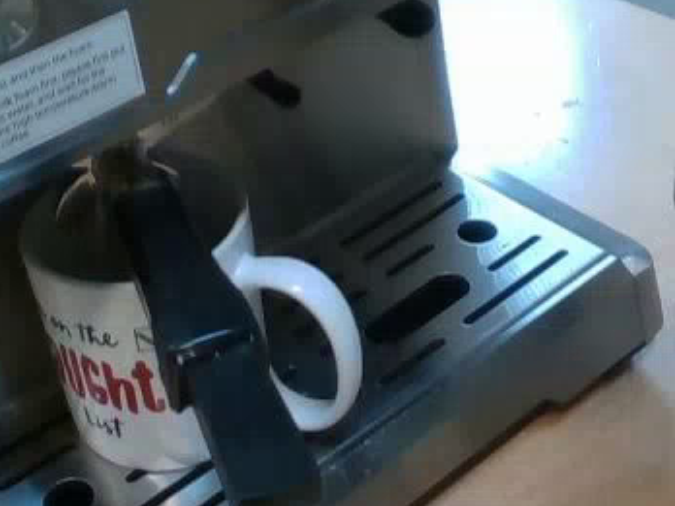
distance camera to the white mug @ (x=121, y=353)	15.8 in
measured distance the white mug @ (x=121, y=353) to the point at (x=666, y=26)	20.5 in
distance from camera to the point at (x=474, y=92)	29.2 in
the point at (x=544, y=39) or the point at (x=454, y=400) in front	The point at (x=454, y=400)
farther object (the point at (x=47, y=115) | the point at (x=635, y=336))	The point at (x=635, y=336)
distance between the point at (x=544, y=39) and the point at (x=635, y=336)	12.3 in
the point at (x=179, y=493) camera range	17.0 in
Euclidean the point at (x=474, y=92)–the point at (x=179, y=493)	15.4 in
